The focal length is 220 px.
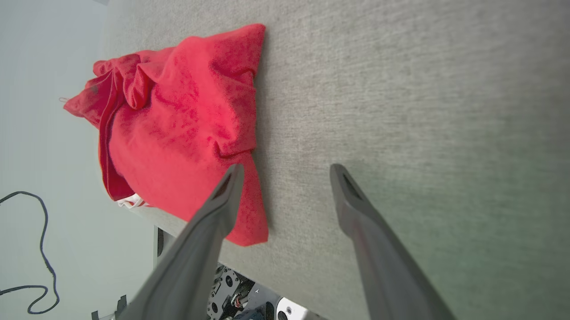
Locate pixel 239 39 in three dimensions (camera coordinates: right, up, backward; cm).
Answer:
(-2.7, 7.1, -13.1)

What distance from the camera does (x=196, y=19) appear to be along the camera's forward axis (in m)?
0.19

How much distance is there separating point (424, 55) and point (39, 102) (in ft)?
3.51

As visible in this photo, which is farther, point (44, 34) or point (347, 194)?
point (44, 34)

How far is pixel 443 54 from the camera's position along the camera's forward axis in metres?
0.09

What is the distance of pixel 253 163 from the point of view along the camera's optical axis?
5.84 inches

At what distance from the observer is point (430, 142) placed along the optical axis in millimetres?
90

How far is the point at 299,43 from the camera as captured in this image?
4.85 inches

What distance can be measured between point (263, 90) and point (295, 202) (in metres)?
0.07

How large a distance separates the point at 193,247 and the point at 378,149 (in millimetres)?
87

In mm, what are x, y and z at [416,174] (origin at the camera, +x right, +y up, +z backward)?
(57, -8, -95)

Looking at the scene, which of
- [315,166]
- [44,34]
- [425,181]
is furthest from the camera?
[44,34]

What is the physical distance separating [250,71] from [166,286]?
12.2 centimetres

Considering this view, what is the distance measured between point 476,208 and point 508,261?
23 mm

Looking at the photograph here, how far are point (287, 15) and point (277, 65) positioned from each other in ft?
0.09

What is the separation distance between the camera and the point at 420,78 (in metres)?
0.09

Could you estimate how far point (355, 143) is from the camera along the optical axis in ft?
0.36

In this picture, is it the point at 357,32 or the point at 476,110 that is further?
the point at 357,32

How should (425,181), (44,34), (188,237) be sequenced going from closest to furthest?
1. (188,237)
2. (425,181)
3. (44,34)

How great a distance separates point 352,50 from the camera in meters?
0.11

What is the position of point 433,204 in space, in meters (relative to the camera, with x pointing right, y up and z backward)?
(0.063, -0.020, -0.092)

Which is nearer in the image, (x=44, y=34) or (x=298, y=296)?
(x=298, y=296)

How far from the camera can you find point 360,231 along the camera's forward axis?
0.246 feet
